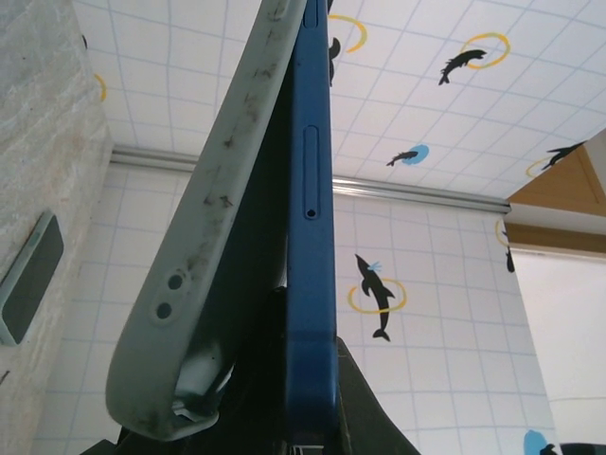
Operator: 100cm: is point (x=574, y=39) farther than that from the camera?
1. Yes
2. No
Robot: 2.
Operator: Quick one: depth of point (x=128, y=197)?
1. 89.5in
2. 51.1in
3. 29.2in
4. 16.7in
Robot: 3.
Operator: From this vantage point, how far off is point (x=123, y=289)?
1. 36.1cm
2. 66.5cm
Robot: 2.
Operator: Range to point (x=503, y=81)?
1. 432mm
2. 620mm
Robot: 2.
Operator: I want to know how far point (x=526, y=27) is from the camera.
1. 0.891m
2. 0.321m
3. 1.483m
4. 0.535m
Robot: 4.
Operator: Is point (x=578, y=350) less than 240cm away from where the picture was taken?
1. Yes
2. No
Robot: 1.
